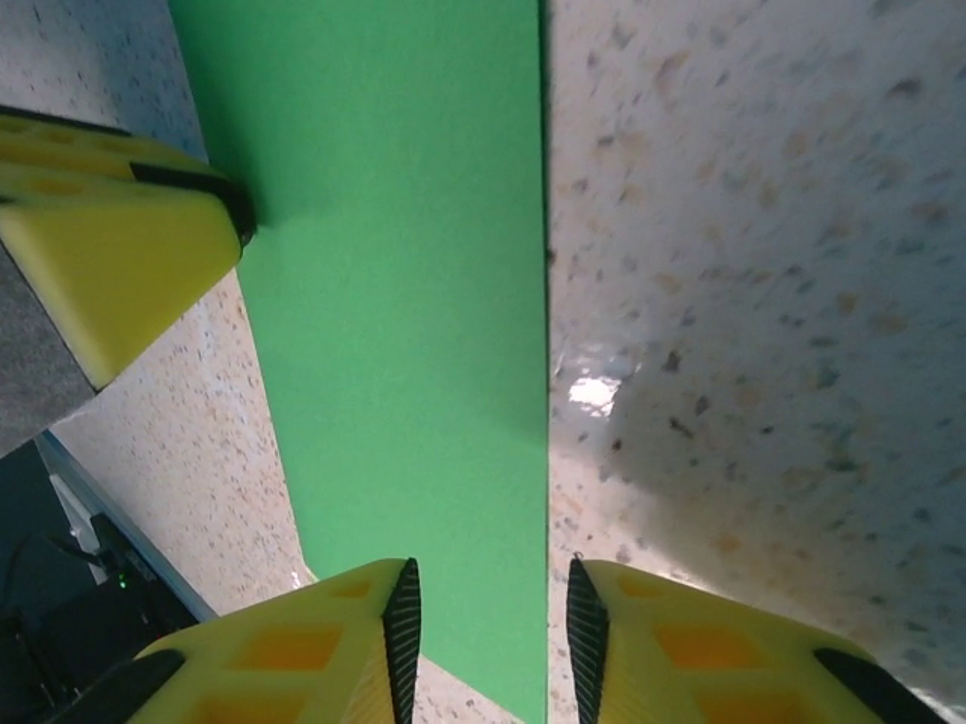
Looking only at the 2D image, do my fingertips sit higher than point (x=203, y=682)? yes
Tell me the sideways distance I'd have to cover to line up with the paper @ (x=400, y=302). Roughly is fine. left: 19 mm
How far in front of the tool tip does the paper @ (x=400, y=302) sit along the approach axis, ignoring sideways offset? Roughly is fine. ~45 mm
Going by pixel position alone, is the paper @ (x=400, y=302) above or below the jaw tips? above
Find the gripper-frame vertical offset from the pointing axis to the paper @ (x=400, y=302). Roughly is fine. up: 31 mm
